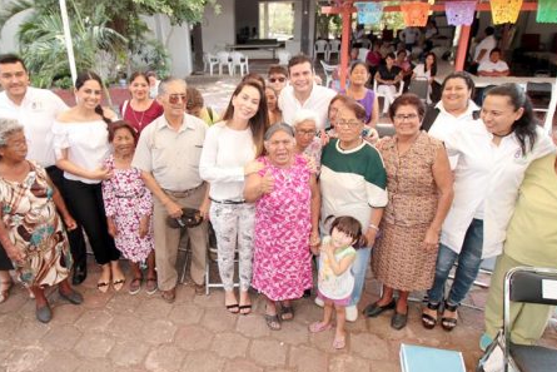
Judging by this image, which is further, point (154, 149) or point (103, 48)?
point (103, 48)

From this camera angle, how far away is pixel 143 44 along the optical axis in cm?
1087

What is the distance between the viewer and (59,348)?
2.73 metres

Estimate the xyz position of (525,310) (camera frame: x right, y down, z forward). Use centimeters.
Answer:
(148, 75, 254)

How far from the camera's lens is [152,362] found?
267 centimetres

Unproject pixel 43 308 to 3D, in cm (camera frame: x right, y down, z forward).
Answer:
(-195, 102, 300)

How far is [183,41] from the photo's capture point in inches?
563

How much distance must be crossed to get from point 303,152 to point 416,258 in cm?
111

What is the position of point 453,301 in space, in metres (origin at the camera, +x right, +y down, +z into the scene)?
(1.33, 0.89, 3.15)

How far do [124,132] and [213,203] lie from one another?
891 mm

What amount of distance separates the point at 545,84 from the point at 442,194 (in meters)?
6.72

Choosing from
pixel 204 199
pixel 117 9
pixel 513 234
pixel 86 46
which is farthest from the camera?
pixel 117 9

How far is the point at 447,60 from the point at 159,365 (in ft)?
45.4

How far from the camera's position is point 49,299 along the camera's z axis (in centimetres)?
321

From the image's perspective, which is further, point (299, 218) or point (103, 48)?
point (103, 48)

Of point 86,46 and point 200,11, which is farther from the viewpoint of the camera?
point 200,11

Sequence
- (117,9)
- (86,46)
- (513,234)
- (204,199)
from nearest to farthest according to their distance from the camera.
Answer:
(513,234) < (204,199) < (86,46) < (117,9)

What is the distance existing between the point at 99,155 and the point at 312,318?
85.1 inches

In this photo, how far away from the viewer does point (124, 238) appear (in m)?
3.22

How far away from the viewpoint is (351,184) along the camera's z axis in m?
2.67

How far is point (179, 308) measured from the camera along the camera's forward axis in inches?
126

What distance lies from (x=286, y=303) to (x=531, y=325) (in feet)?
5.26

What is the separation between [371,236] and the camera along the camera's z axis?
2776mm
